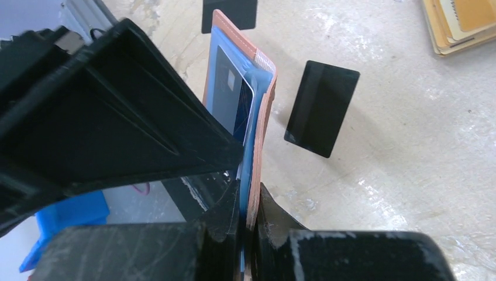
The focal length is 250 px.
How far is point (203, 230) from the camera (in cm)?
3.3
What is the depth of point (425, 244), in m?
0.03
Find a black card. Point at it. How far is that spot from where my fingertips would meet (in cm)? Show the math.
Where the fingertips would meet: pixel (249, 189), depth ≈ 14.8 cm
Black card: pixel (329, 81), depth ≈ 24.1 cm
Ahead = object depth - fingertip depth = 24.1 - 14.8 = 9.3 cm
Right of the fingertips ≈ 7.5 cm
Down from the fingertips ≈ -8.5 cm
Total distance = √(ahead² + right² + down²) = √(9.3² + 7.5² + (-8.5)²) = 14.7 cm
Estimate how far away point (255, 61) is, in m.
0.14
